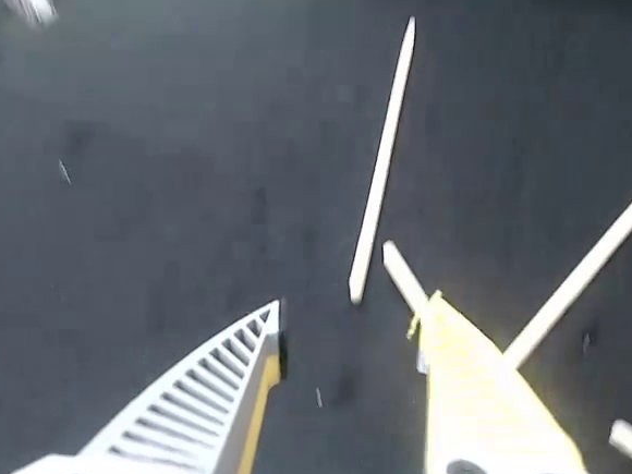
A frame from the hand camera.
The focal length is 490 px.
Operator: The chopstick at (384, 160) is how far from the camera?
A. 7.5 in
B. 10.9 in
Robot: B
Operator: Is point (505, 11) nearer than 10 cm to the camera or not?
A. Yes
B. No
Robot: B
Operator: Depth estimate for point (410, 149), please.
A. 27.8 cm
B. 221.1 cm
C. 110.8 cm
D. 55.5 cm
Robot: A
